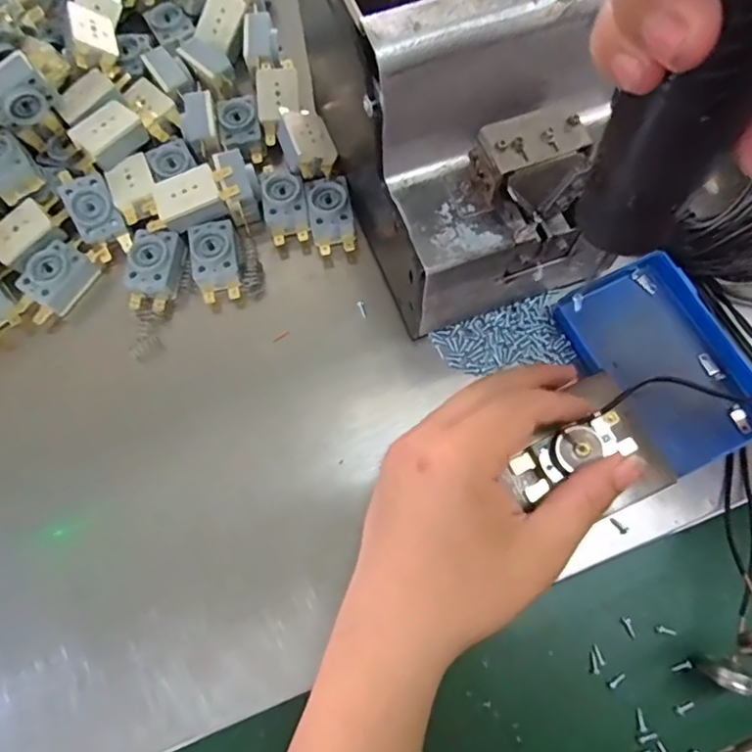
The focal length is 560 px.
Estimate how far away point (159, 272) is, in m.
0.325
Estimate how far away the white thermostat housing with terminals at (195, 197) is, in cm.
33.4
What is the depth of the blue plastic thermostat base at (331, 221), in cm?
34.1
